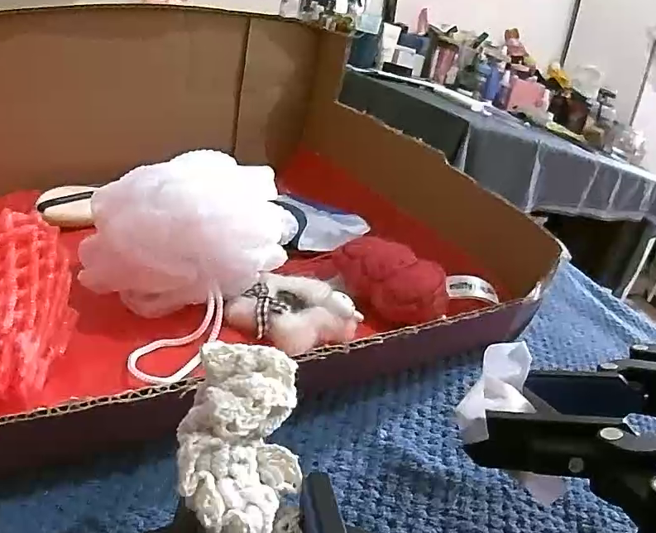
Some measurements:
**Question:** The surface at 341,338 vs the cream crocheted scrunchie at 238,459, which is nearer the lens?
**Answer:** cream crocheted scrunchie at 238,459

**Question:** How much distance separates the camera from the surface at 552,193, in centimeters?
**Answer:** 120.2

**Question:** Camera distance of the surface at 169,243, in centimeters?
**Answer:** 20.1

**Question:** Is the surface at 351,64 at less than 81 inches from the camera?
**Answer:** Yes.

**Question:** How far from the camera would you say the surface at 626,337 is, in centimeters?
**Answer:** 34.9

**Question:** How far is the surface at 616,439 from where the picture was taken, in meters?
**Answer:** 0.119

